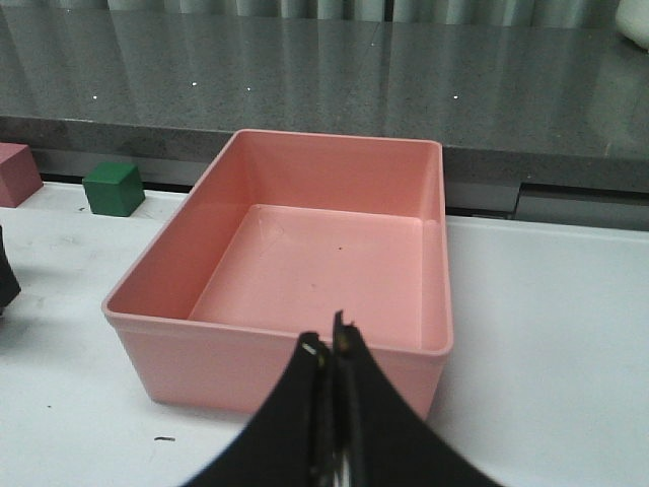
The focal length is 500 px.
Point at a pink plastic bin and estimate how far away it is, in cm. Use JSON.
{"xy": [302, 227], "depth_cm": 59.7}
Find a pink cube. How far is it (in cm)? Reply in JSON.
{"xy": [21, 182], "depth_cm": 65.0}
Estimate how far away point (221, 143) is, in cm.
61.8
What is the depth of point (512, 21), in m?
1.064
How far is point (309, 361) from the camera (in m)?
0.096
